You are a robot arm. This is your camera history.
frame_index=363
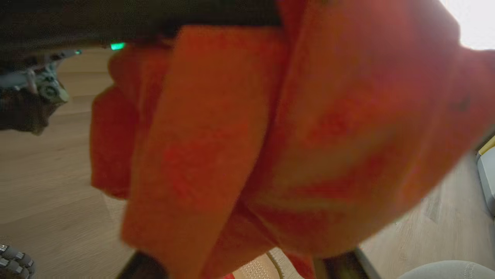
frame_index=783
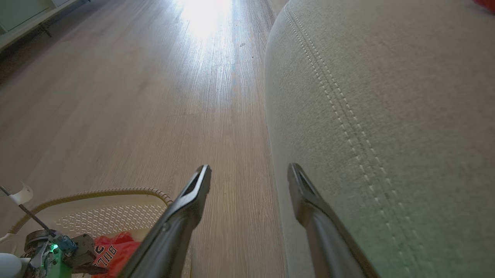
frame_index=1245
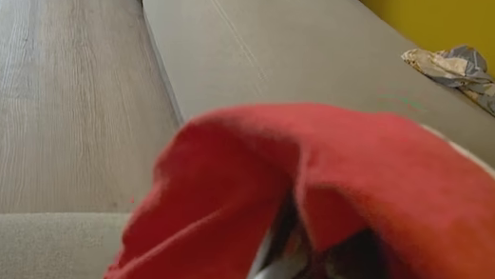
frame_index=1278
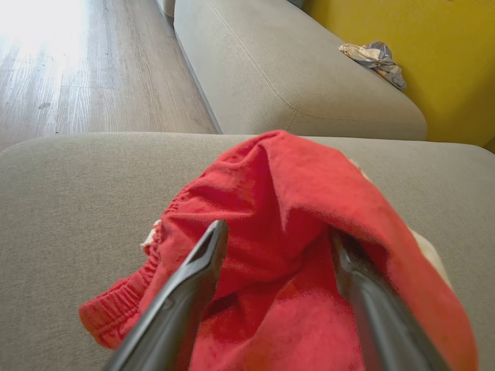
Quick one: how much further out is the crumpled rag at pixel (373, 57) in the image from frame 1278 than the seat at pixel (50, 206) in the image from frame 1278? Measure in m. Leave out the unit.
0.480
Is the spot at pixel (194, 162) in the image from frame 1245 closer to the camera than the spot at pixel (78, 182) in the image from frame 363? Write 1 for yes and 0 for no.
1
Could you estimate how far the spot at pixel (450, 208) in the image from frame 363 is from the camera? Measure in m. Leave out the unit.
1.138
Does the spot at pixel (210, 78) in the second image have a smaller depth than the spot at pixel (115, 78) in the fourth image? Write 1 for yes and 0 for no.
1
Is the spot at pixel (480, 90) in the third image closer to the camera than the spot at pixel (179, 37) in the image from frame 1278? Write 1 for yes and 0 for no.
1
